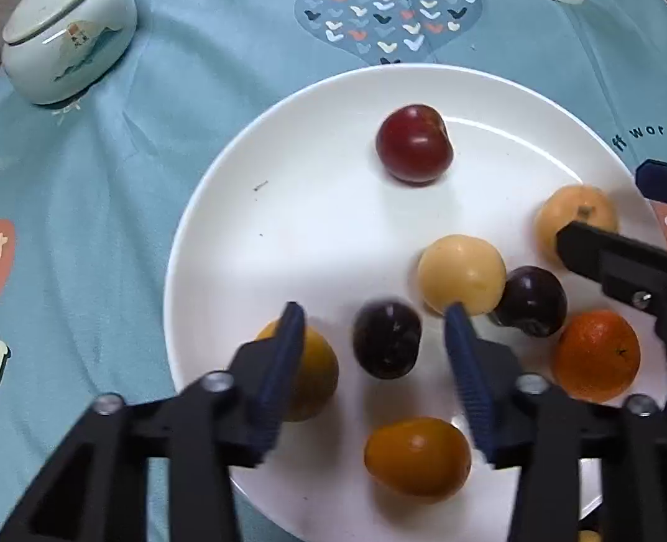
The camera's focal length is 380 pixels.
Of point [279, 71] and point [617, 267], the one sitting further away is point [279, 71].
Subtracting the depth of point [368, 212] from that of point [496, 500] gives -5.2 centimeters.
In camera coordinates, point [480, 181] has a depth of 19.7 centimeters.
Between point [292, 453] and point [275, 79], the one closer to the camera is point [292, 453].
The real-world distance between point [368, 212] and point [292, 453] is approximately 12.4 centimeters.
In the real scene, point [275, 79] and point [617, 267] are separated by 23.3 centimeters, point to point.
